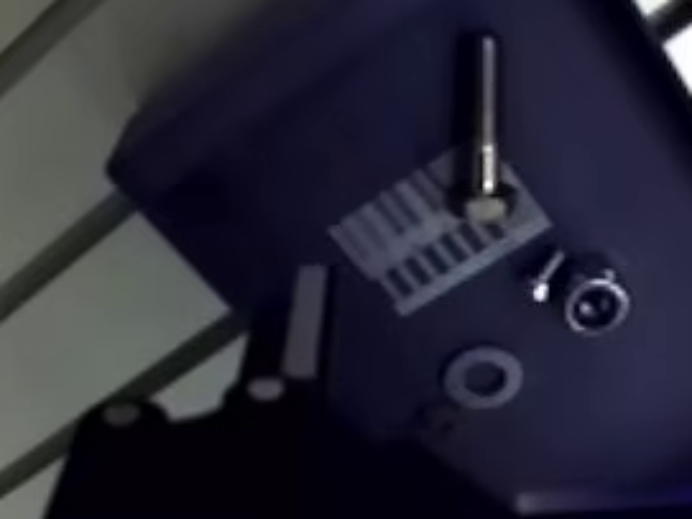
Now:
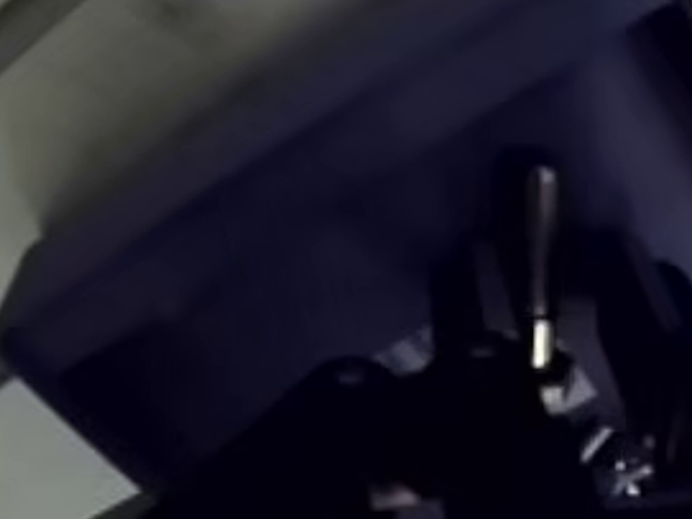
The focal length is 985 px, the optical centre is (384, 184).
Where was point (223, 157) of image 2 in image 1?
[273, 31]
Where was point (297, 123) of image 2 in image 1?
[322, 3]
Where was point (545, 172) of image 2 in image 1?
[487, 41]
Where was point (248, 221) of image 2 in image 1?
[291, 68]
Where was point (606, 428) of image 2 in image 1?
[559, 253]
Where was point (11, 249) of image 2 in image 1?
[117, 120]
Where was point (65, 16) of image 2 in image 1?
out of view
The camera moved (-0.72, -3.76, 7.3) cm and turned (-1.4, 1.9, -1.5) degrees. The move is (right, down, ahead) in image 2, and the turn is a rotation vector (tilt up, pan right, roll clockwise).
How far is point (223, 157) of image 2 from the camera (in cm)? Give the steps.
Match in image 1: (273, 31)
Lens distortion: small
With the camera's turn undone = (273, 31) rotated by (1.4, -1.9, 1.5) degrees = (244, 2)
Disparity in y = 2 - 157 = -155 px
Pixels from centre = 2 - 184 = -182 px
Depth = (focal length * move down - pixels from centre * move ahead) / disparity = (985 * (-3.76) - (-182) * 7.3) / (-155) = (-3703.6 - (-1328.6)) / (-155) = -2375 / (-155) = 15.3 cm
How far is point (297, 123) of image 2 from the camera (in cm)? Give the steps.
Match in image 1: (322, 3)
Lens distortion: small
With the camera's turn undone = (322, 3) rotated by (1.4, -1.9, 1.5) degrees = (294, -25)
Disparity in y = -25 - 123 = -148 px
Pixels from centre = -25 - 184 = -209 px
Depth = (focal length * move down - pixels from centre * move ahead) / disparity = (985 * (-3.76) - (-209) * 7.3) / (-148) = (-3703.6 - (-1525.7)) / (-148) = -2177.9 / (-148) = 14.7 cm
